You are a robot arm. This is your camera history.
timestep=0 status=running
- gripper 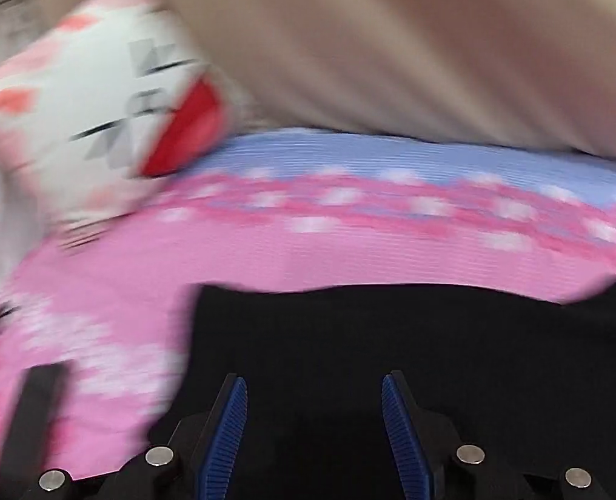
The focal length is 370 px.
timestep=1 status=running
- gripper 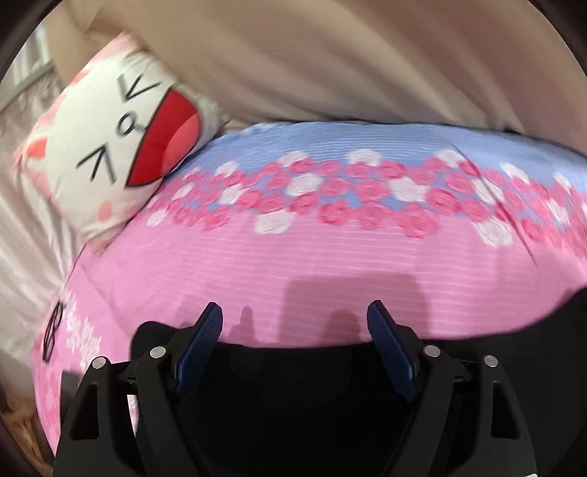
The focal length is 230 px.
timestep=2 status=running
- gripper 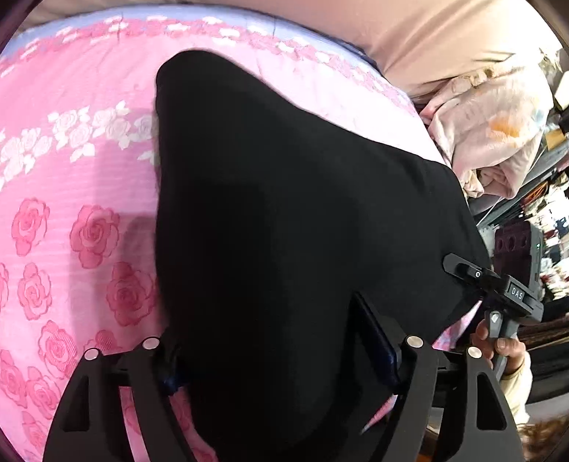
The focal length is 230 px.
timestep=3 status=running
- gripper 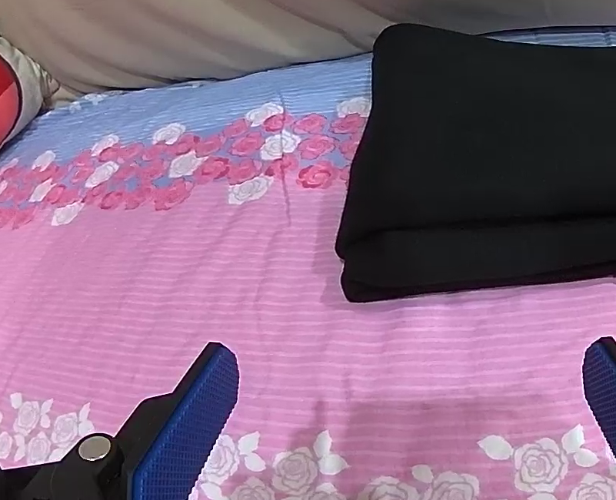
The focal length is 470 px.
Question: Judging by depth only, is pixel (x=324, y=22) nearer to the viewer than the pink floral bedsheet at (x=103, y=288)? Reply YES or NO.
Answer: NO

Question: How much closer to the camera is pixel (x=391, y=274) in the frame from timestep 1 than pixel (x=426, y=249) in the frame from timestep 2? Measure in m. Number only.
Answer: 0.022

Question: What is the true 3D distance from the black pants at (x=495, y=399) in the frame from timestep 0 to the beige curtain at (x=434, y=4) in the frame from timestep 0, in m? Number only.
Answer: 0.369

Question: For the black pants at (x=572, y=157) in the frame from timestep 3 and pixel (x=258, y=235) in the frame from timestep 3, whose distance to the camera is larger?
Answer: pixel (x=258, y=235) in the frame from timestep 3

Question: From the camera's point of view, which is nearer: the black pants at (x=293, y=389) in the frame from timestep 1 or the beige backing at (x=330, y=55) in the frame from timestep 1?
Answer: black pants

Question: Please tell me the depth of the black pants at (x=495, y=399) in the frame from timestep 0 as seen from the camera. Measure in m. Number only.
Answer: 0.187

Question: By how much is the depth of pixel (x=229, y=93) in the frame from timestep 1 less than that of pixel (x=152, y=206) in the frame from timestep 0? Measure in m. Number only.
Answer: 0.206

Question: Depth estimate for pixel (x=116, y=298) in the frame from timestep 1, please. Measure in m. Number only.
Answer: 0.201

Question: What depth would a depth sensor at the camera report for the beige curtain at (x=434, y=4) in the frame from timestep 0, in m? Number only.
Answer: 0.316

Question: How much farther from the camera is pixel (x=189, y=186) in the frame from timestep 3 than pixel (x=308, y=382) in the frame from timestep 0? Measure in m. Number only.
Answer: 0.154

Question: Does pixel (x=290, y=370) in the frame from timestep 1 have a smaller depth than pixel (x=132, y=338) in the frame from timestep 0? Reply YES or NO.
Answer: YES

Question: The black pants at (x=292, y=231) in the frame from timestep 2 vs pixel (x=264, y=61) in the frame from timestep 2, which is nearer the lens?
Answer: black pants at (x=292, y=231) in the frame from timestep 2

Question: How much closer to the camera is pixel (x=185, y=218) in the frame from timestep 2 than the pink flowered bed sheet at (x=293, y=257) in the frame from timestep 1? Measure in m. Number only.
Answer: 0.073

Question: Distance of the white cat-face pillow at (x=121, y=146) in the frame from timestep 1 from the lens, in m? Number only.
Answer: 0.251

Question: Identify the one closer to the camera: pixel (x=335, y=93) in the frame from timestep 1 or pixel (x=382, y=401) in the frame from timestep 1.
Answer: pixel (x=382, y=401) in the frame from timestep 1

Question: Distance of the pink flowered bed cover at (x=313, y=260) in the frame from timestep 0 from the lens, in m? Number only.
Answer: 0.346

